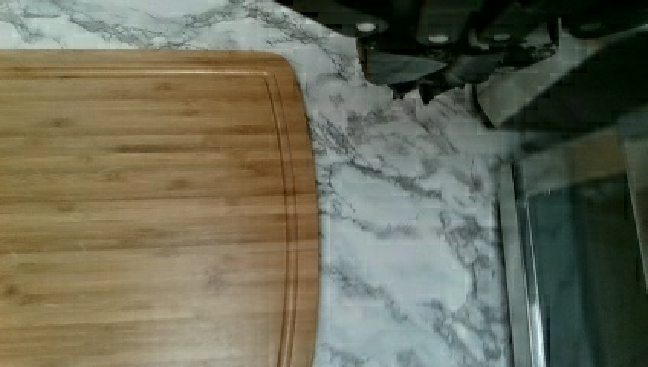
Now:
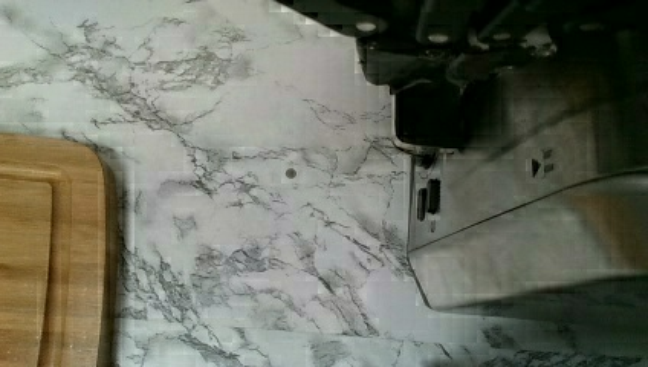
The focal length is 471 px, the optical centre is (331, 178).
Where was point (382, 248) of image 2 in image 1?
[455, 103]
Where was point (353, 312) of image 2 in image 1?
[443, 142]
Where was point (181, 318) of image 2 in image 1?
[346, 153]
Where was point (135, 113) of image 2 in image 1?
[291, 35]
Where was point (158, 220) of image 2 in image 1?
[320, 98]
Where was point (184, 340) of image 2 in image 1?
[350, 164]
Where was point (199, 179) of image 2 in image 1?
[338, 72]
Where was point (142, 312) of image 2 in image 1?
[324, 151]
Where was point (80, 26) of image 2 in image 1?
out of view
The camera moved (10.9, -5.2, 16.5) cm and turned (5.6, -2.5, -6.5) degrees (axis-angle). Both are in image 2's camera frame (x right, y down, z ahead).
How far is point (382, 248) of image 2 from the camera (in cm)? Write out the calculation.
In image 1: (455, 103)
Lens distortion: small
Corrected for the turn = (455, 103) rotated by (-5.6, 2.5, 6.5) degrees = (481, 165)
Disparity in x = 481 - 382 = 99 px
Pixels from centre = 481 - 331 = 150 px
Depth = (focal length · move right - pixels from centre · move ahead) / disparity = (471 · 10.9 - 150 · 16.5) / 99 = (5133.9 - 2475) / 99 = 2658.9 / 99 = 26.9 cm
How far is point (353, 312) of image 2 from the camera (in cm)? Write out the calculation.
In image 1: (443, 142)
Lens distortion: small
Corrected for the turn = (443, 142) rotated by (-5.6, 2.5, 6.5) degrees = (466, 202)
Disparity in x = 466 - 353 = 113 px
Pixels from centre = 466 - 331 = 135 px
Depth = (focal length · move right - pixels from centre · move ahead) / disparity = (471 · 10.9 - 135 · 16.5) / 113 = (5133.9 - 2227.5) / 113 = 2906.4 / 113 = 25.7 cm
